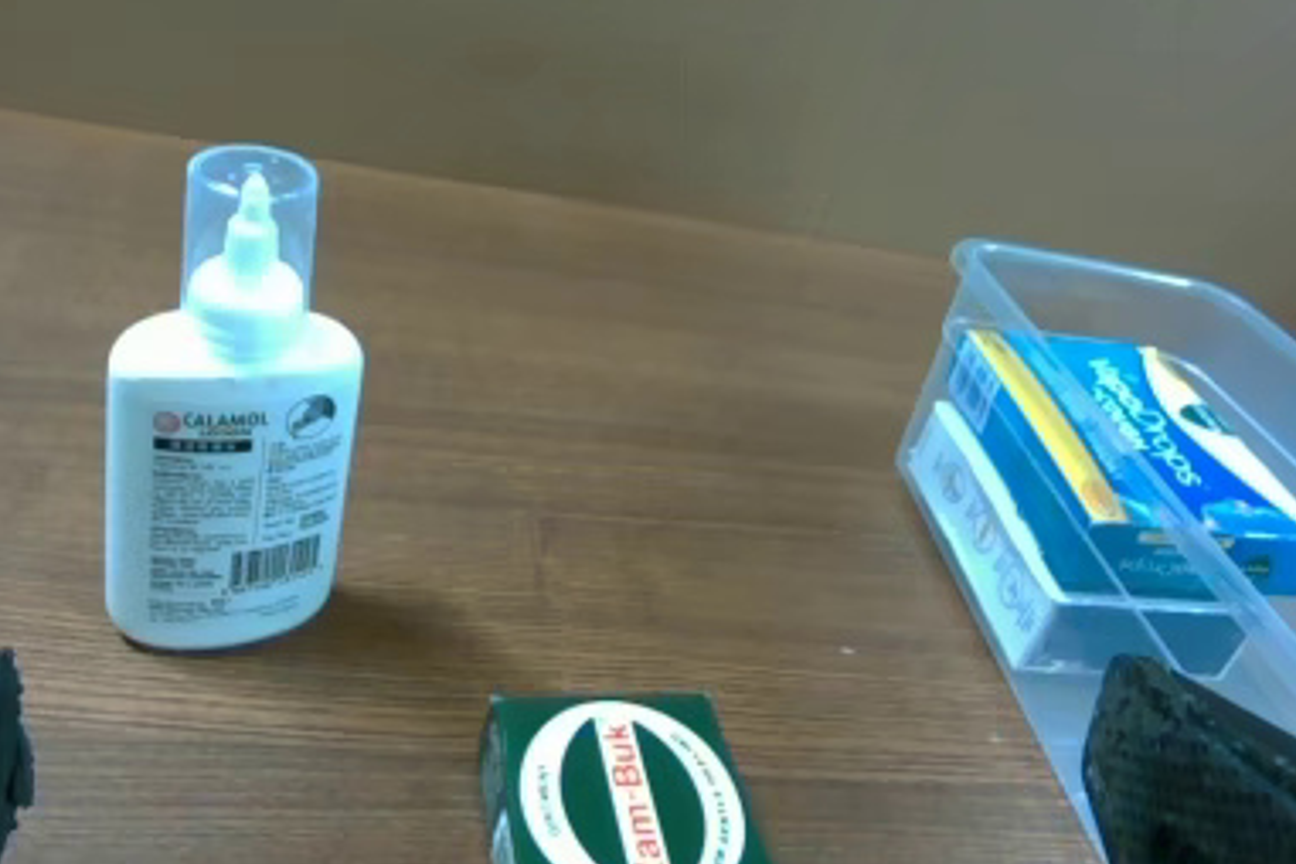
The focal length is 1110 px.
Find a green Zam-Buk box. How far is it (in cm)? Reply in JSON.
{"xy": [617, 807], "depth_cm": 26.3}
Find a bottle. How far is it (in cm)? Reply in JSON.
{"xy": [233, 369], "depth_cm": 26.2}
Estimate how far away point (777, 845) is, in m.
0.295
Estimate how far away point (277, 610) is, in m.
0.312
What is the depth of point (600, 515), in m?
0.400
